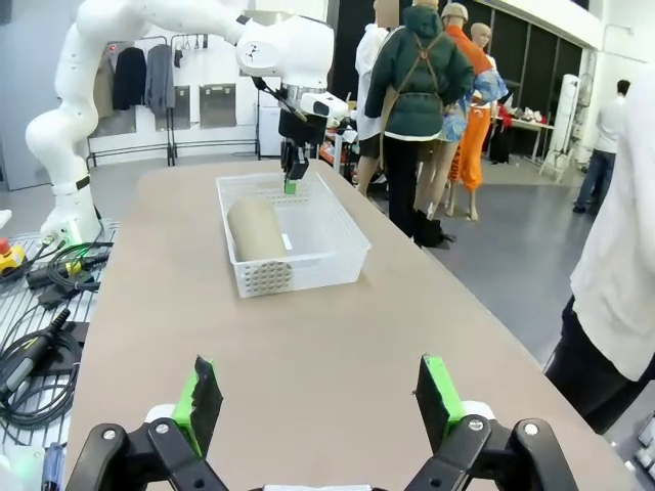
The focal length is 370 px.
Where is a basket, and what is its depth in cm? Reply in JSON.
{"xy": [338, 258], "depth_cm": 54.8}
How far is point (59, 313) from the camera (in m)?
0.655
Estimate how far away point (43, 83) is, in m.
2.504
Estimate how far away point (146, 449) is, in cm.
9.2
